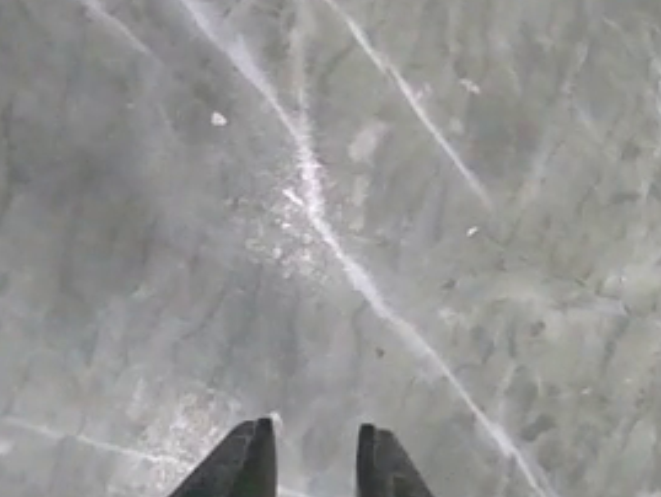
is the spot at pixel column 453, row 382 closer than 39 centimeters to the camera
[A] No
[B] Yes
B
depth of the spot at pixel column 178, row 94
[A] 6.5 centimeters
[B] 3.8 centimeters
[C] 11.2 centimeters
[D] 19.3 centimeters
D
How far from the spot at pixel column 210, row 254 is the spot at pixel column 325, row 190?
2.5 centimeters
